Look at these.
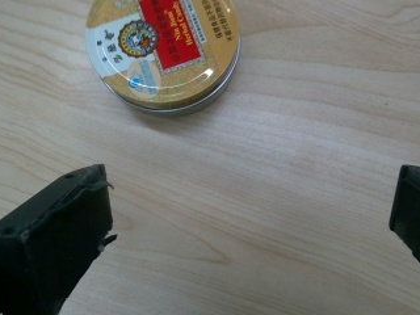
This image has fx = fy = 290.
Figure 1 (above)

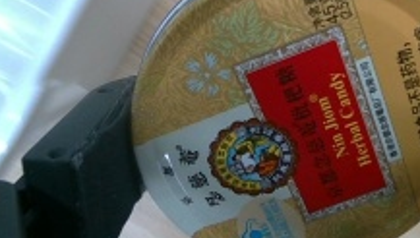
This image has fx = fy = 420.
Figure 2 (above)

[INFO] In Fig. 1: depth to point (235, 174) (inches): 5.6
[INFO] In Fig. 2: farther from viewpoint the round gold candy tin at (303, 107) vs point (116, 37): point (116, 37)
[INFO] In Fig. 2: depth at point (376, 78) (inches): 3.0
